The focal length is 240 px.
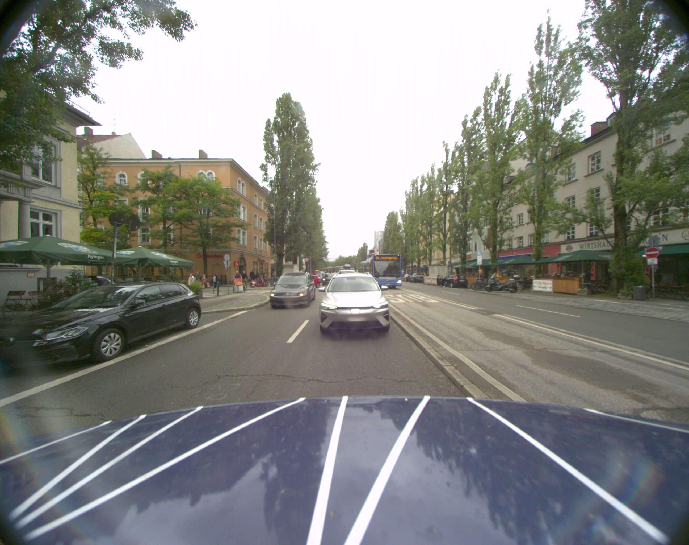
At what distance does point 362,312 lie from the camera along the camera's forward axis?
5424mm

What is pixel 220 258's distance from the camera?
32.9 metres

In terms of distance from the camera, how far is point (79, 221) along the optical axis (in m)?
14.5

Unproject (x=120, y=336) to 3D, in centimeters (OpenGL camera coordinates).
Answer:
(-448, -121, -481)

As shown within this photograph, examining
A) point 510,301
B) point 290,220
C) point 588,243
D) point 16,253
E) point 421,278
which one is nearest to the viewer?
point 16,253

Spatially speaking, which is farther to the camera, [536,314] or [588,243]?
[588,243]

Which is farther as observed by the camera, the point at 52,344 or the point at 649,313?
the point at 649,313

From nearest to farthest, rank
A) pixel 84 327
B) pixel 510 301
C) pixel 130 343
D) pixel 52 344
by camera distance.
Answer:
pixel 52 344, pixel 84 327, pixel 130 343, pixel 510 301

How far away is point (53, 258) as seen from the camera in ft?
24.9

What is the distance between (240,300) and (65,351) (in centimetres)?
1065

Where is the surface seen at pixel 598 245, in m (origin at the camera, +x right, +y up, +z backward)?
(22.68, 2.63, -21.72)

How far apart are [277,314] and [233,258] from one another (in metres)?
26.7

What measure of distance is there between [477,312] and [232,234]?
3238cm

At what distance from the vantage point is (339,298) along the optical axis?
6219 mm

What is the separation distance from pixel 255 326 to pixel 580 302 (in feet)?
53.9

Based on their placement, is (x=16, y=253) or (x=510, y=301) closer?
(x=16, y=253)

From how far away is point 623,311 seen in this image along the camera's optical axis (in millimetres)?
10099

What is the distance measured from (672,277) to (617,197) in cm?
846

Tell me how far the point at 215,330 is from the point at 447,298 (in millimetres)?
12614

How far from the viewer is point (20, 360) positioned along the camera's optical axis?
3737 mm

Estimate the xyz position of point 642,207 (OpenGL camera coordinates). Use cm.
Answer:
(1700, 389, -1387)

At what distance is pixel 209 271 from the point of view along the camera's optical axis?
3287 cm

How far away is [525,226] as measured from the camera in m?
30.6
